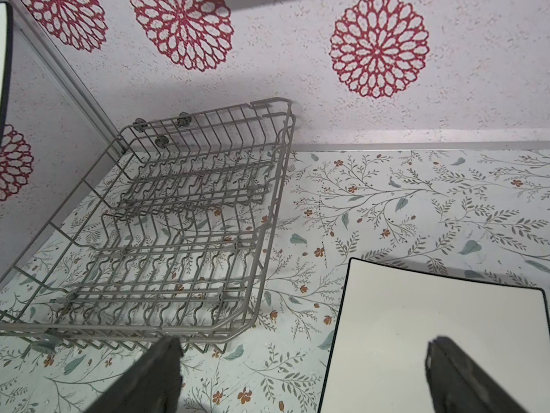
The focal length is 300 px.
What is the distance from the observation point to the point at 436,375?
8.8 cm

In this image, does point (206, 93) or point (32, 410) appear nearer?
point (32, 410)

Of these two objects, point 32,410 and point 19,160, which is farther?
point 19,160

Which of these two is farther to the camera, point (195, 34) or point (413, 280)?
point (195, 34)

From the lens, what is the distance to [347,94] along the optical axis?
57.4 cm

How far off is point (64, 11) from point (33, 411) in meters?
0.679

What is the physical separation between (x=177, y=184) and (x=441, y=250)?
541mm

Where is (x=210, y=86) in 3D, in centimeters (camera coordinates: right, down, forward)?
(-14.2, -25.2, 67.1)

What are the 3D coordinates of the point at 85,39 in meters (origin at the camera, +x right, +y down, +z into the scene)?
(-0.417, -0.350, 0.690)

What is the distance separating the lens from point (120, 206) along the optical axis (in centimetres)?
71.5

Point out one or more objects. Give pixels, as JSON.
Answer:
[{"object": "grey wire dish rack", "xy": [181, 224]}]

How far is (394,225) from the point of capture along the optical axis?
464 millimetres

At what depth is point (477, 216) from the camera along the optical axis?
42.8cm

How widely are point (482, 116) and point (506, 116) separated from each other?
40mm

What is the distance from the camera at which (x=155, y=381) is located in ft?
0.284

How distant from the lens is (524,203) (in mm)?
414

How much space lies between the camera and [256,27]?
539 mm

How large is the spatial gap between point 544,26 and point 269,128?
50.9 cm
